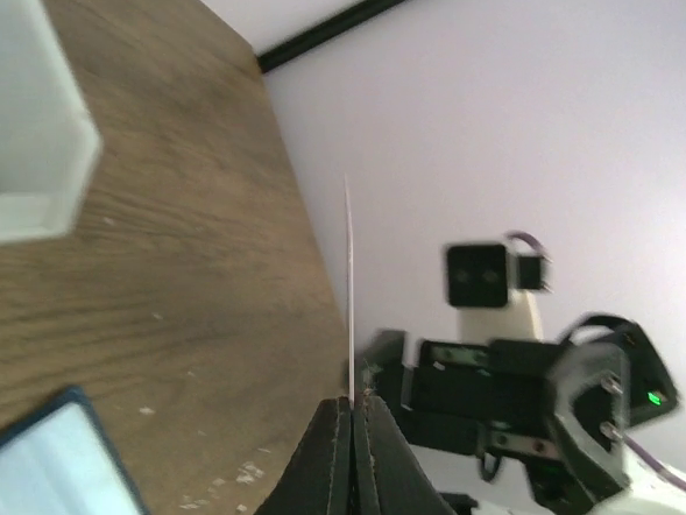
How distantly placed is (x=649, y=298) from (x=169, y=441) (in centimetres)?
70.0

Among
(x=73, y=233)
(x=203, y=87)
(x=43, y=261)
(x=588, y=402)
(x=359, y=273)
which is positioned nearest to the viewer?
(x=588, y=402)

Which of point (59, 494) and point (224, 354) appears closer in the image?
point (59, 494)

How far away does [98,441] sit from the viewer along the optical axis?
27.2 centimetres

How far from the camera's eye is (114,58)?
17.71 inches

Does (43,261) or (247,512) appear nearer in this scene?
(43,261)

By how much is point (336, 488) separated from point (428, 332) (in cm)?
75.5

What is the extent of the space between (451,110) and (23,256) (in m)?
0.691

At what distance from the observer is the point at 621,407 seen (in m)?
0.220

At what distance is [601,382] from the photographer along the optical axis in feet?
0.727

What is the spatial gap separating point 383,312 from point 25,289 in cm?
60.5

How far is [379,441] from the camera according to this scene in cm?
7.1

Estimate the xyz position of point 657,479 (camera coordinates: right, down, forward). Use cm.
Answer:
(26.1, 18.4, 37.1)

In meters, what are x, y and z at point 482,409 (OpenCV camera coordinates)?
(0.081, 0.089, 0.264)

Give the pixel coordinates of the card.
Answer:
(351, 312)

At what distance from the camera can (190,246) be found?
45.9 cm

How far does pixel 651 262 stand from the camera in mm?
691

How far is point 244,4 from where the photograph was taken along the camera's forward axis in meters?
0.746
